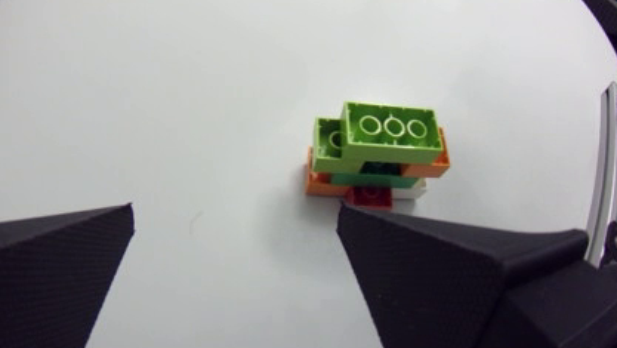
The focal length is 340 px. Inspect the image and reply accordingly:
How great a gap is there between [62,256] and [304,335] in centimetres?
19.1

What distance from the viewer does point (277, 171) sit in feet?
0.880

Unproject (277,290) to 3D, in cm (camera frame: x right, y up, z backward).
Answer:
(-1.9, -8.3, -22.9)

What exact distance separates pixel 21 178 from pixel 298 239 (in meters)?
0.257

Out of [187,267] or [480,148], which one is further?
[480,148]

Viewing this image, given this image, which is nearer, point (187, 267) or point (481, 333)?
point (481, 333)

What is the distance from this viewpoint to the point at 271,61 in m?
0.318

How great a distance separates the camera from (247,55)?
318 mm

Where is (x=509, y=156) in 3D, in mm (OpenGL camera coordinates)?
(211, 10, -304)

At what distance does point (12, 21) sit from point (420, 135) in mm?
551

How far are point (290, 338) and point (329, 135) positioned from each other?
14.1 cm

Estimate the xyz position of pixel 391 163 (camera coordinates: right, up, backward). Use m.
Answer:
(0.059, 0.006, -0.232)

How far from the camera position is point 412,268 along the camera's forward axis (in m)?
0.076

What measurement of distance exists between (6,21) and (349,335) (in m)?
0.594

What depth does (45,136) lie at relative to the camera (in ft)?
0.818

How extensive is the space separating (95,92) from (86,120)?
0.035 m

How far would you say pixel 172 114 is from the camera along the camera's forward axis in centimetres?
27.8

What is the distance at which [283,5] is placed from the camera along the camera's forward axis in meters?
0.361

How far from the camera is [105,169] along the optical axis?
247 millimetres

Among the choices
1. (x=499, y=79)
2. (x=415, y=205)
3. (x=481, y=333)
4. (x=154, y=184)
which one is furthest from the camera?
(x=499, y=79)

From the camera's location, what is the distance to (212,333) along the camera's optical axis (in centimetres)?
20.9

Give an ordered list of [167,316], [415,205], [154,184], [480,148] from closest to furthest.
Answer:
[167,316]
[154,184]
[415,205]
[480,148]
